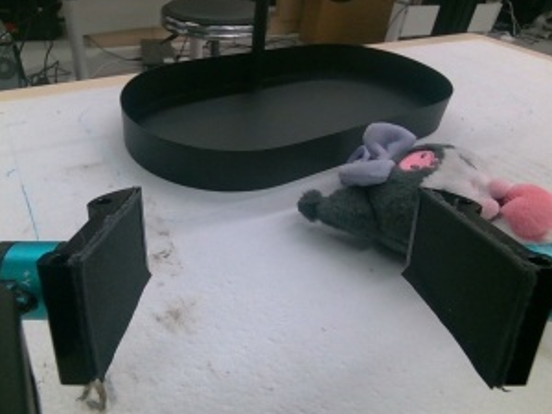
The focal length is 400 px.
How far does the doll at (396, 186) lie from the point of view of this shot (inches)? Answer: 8.2 inches
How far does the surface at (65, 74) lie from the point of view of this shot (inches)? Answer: 68.4 inches
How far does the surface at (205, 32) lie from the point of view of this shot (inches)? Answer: 40.5 inches
